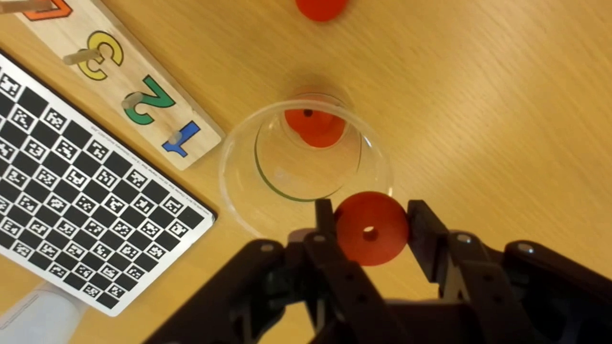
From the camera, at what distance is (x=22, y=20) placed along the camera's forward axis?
0.253 meters

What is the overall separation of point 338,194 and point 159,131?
0.529 ft

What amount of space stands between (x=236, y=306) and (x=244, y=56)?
0.211m

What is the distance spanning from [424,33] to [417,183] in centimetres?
12.3

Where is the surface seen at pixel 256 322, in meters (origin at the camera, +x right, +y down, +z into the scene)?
(-0.016, 0.047, 0.112)

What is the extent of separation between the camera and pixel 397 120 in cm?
27.6

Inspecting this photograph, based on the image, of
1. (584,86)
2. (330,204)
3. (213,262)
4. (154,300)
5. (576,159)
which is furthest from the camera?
(154,300)

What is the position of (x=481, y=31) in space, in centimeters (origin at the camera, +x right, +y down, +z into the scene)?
(11.8, -9.7, 23.8)

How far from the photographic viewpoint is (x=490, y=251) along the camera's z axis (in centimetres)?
13.0

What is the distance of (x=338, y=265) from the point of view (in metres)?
0.102

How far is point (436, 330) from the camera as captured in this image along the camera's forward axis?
0.086 meters

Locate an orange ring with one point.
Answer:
[372,228]

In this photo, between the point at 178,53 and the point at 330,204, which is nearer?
the point at 330,204

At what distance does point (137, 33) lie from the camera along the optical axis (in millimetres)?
260

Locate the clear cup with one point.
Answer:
(224, 164)

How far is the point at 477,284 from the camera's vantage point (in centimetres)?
9.4

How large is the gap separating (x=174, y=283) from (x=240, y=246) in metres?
0.103

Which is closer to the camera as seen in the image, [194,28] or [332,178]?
[194,28]

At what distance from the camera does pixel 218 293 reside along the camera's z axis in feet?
0.316
